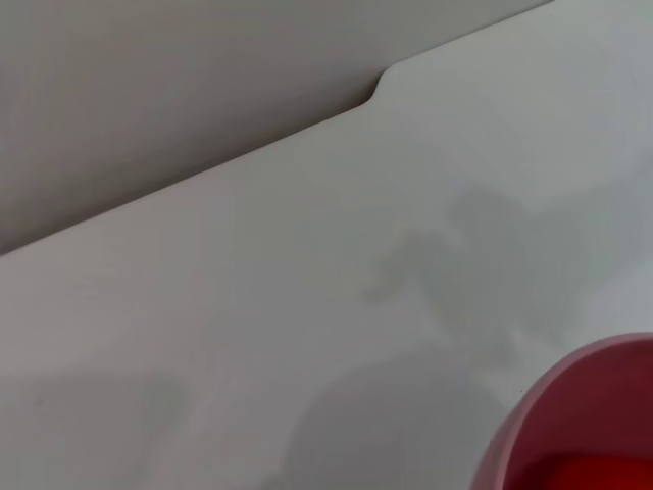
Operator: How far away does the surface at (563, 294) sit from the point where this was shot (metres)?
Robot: Its depth is about 0.408 metres.
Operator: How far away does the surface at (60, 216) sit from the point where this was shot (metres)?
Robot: Its depth is about 0.391 metres.
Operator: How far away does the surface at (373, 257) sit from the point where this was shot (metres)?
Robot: Its depth is about 0.395 metres.
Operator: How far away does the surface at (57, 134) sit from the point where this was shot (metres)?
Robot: Its depth is about 0.340 metres.
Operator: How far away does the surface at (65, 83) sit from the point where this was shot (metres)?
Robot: Its depth is about 0.318 metres.
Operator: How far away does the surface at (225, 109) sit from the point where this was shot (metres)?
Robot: Its depth is about 0.419 metres.
